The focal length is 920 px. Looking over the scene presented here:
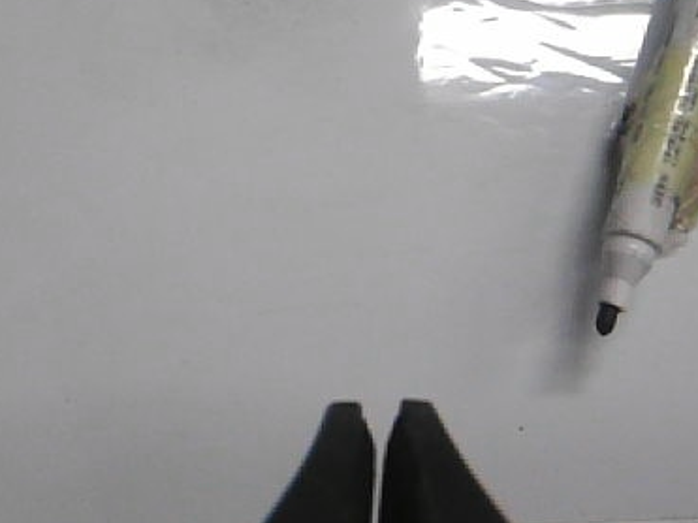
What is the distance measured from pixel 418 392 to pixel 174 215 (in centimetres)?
8.3

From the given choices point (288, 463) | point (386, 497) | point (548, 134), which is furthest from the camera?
point (548, 134)

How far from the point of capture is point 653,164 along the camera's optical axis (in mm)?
234

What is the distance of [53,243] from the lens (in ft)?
0.844

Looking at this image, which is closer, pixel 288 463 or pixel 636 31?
pixel 288 463

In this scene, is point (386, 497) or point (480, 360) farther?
point (480, 360)

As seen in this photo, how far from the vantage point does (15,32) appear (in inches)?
10.72

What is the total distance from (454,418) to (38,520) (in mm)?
108

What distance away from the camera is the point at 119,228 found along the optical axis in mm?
259

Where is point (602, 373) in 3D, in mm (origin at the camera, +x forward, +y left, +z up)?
(248, -68, -30)

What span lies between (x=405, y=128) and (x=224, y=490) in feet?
0.360

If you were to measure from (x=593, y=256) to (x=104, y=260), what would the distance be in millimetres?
134

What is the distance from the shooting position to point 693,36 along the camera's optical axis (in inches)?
9.62

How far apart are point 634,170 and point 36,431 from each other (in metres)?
0.168

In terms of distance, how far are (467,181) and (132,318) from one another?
0.326 ft

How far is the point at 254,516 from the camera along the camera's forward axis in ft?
0.790

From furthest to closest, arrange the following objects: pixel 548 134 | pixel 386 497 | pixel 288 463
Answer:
pixel 548 134 > pixel 288 463 > pixel 386 497

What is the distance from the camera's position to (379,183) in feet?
0.857

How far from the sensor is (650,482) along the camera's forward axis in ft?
0.794

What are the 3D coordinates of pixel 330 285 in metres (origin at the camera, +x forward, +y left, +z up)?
(0.255, 0.005, -0.006)

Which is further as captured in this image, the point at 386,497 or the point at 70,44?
the point at 70,44

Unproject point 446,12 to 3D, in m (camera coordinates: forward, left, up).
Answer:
(0.274, -0.029, 0.075)

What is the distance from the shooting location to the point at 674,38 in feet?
0.813
